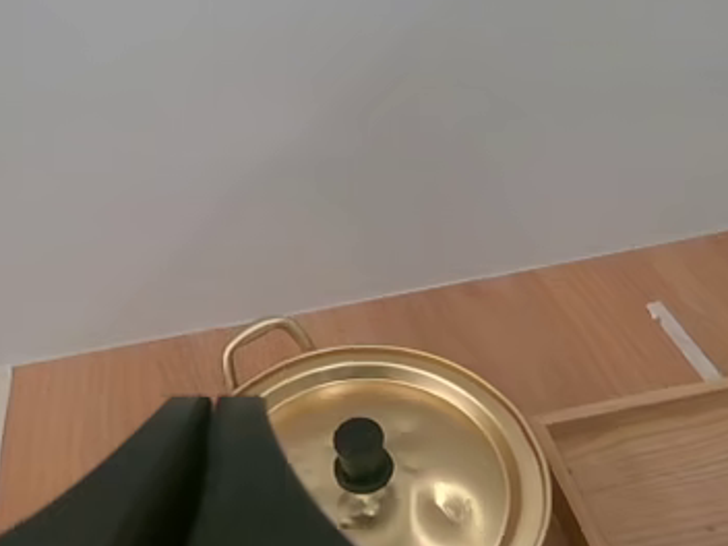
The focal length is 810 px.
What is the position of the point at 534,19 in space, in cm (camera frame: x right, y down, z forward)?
(10.1, -15.2, 48.2)

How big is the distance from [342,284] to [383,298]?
0.114 ft

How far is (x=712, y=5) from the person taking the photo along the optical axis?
1.657 feet

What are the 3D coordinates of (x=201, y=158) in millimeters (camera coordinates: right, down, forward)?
(-100, -71, 488)

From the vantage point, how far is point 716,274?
1.949 ft

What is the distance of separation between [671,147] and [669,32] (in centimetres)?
9.0

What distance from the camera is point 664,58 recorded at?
1.710 feet

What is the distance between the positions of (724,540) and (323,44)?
336 millimetres

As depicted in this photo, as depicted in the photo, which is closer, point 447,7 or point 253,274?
point 447,7

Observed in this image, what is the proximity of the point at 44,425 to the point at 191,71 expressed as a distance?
0.248 metres

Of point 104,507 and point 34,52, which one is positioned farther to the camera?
point 34,52

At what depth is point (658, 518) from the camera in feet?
1.436

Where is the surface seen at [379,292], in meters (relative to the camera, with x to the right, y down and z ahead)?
(0.010, 0.013, 0.591)

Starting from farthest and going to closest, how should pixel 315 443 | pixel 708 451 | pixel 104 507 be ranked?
pixel 708 451 > pixel 315 443 > pixel 104 507

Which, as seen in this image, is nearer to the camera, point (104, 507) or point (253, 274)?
point (104, 507)

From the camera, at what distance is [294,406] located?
42.8cm

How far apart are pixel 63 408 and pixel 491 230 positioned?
1.038 feet

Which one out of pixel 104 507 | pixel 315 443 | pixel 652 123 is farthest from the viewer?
pixel 652 123

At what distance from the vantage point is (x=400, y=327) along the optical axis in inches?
22.43

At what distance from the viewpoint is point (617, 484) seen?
1.490 ft

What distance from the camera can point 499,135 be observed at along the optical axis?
52.9cm

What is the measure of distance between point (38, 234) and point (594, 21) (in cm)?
36.9

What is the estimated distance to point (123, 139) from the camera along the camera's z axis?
1.533ft
